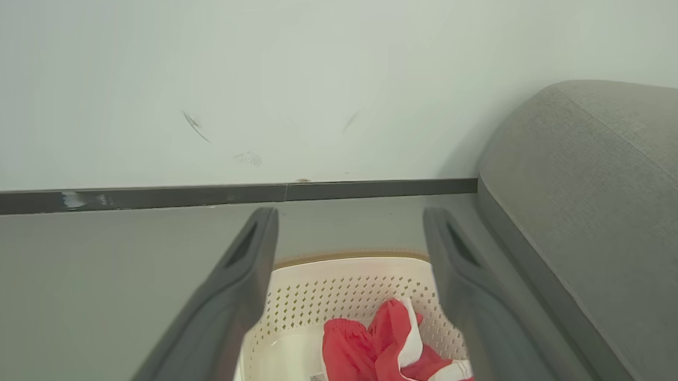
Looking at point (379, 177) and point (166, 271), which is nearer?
point (166, 271)

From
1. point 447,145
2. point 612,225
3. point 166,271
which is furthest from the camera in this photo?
point 447,145

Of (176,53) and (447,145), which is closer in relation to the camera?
(176,53)

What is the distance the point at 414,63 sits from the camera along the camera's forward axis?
565 mm

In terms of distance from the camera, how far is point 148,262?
0.555 meters

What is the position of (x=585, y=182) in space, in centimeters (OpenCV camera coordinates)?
(35.4, -1.0, 50.4)

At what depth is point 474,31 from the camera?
1.792 feet

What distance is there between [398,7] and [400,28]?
3.0 cm

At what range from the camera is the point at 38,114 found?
0.483m

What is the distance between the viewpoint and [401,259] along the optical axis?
474mm

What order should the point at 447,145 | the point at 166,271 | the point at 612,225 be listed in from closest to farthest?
the point at 612,225 < the point at 166,271 < the point at 447,145

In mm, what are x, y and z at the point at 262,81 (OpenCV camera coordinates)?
(-109, -157, 529)

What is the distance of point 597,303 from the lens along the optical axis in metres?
0.496

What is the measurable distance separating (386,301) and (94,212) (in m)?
0.476

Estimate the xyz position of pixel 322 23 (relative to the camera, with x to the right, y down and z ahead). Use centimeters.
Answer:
(-2.2, -22.5, 48.5)

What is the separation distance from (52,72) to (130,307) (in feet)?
1.034

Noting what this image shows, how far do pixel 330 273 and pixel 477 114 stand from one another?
1.392 feet

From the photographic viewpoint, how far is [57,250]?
21.22 inches

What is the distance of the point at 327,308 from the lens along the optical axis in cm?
50.7

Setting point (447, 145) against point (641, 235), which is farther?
point (447, 145)

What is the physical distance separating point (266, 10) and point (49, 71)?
0.907 ft

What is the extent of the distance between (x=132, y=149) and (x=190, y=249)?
17.5cm

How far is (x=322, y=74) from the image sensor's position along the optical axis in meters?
0.544
